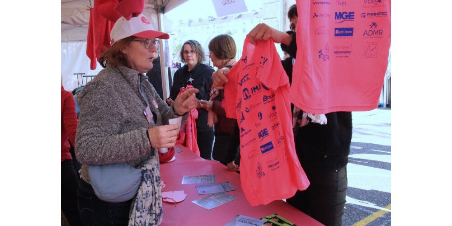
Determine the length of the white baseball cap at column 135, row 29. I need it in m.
0.2 m
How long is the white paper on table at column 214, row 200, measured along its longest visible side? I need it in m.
0.2 m
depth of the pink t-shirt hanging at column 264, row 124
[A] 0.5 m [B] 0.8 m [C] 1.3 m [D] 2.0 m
[C] 1.3 m
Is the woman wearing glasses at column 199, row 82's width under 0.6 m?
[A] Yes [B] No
[A] Yes
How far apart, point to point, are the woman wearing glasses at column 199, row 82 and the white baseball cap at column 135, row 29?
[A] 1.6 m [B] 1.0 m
[A] 1.6 m
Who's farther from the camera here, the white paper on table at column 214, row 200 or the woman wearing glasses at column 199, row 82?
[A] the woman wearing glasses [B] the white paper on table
[A] the woman wearing glasses
